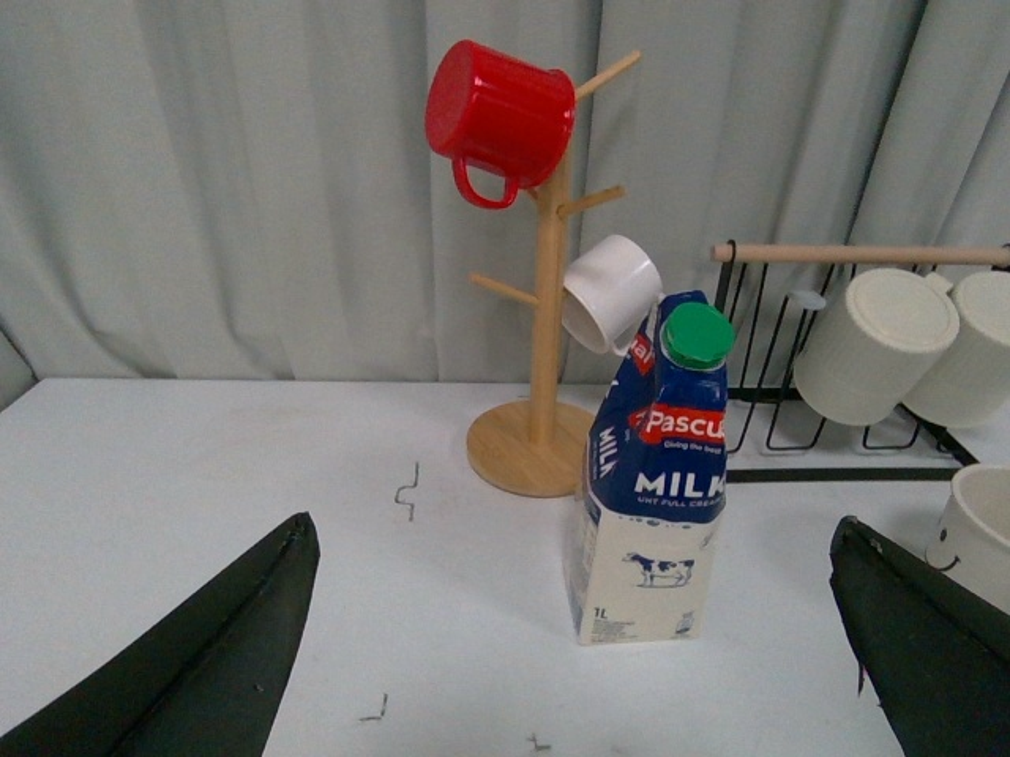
- Is this statement true or false: the green cap seen at (699, 338) is smaller than the red mug seen at (499, 117) in real life?
a: true
b: false
- a: true
- If the robot grabbed at the view's centre and missed the small white mug seen at (969, 548), on which side of the small white mug seen at (969, 548) did that attempt land, left or right?
a: right
b: left
- b: left
- Which direction, right or left from the camera's perspective, does the green cap seen at (699, 338) travel if someone pushes it directly toward the wooden mug tree seen at (527, 442)?
a: right
b: left
- b: left
- If a crop box centered on the small white mug seen at (969, 548) were slid until it was centered on the cup seen at (611, 284), would it slide left or right?
a: left
b: right
- a: left
- Listing them left to right as the camera sees them, which should I name first, the red mug seen at (499, 117) or the green cap seen at (699, 338)?
a: the red mug
b: the green cap
- a: the red mug
